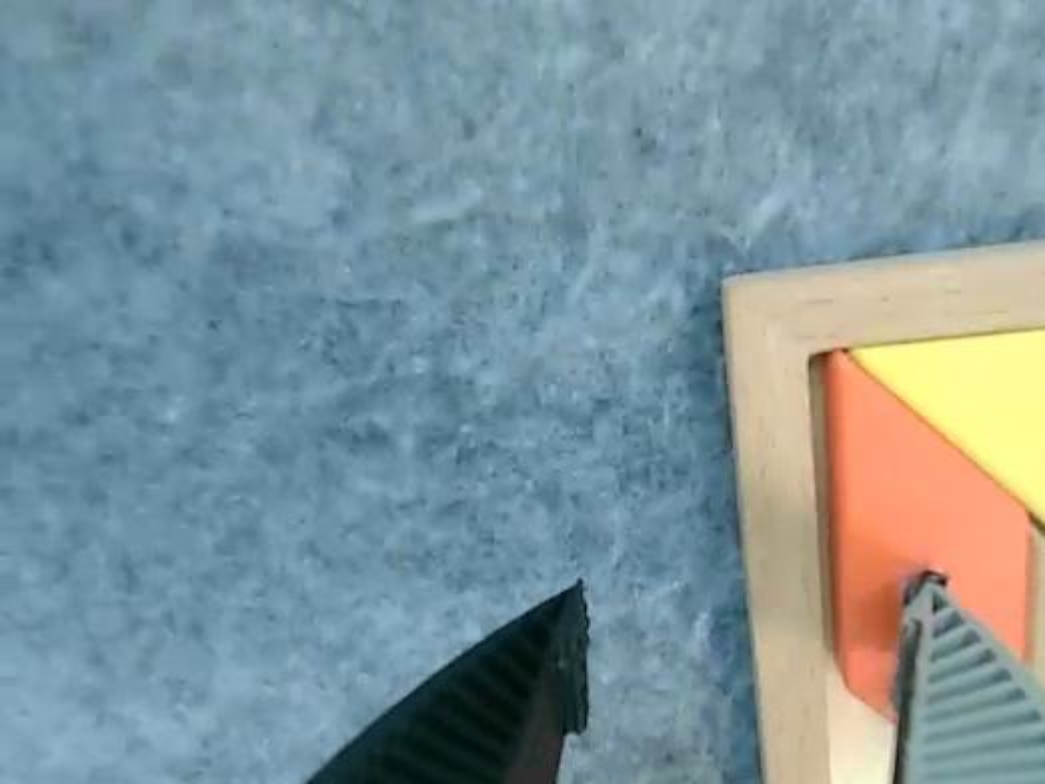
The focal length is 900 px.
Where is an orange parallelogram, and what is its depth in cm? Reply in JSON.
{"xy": [913, 505], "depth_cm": 11.8}
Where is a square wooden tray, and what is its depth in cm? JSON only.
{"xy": [825, 745], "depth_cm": 13.1}
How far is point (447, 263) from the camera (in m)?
0.116
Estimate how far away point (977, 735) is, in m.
0.093
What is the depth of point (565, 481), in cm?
12.6
